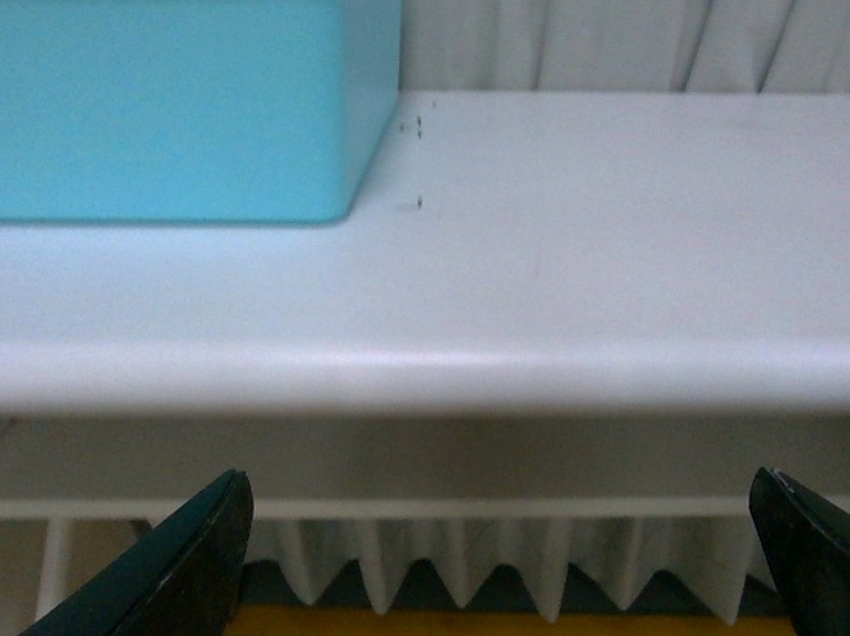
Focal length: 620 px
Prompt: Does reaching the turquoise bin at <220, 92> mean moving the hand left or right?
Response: left

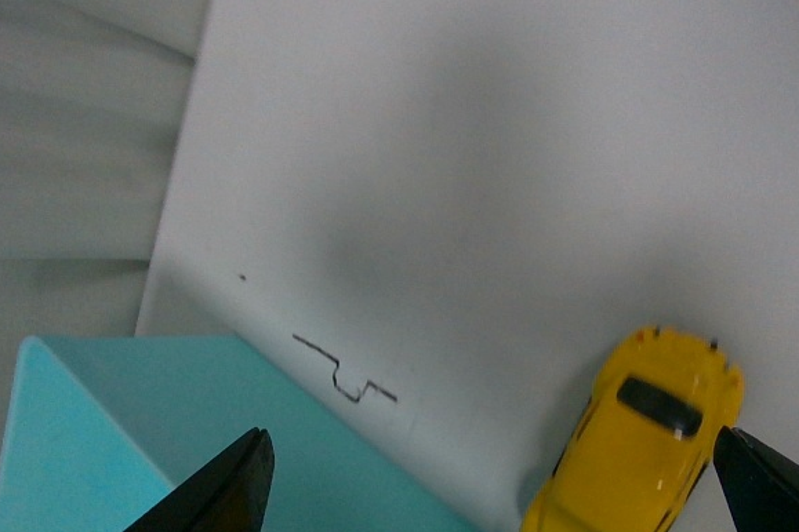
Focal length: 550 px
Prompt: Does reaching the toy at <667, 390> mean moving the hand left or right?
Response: right

